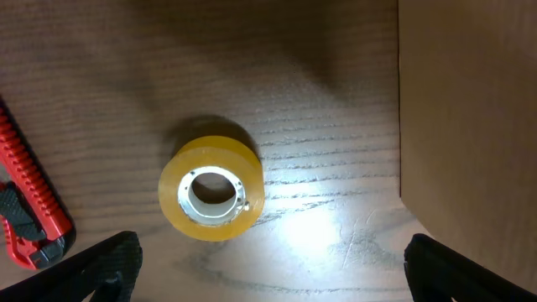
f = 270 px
A list of the two items meant to run from right to left was accidentally written left to right. Which item heads that mistaken list, the tape roll or the red box cutter?
[A] the red box cutter
[B] the tape roll
=> A
Suppose the gripper picks items starting from the bottom of the frame and working up. Which of the red box cutter or the tape roll does it pick first?
[A] the tape roll
[B] the red box cutter
=> B
If the tape roll were nudged slightly to the left in the image, would the gap between it and the red box cutter in the photo shrink?
[A] yes
[B] no
=> A
In a top-to-bottom list of what's in the photo, would the tape roll be placed after the red box cutter?
[A] no
[B] yes
=> A
